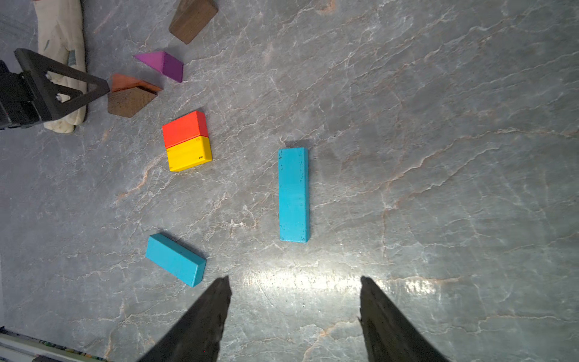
Is the separation between the red-and-yellow square at (187, 141) and the tool tip below 10 cm? Answer yes or no.
No.
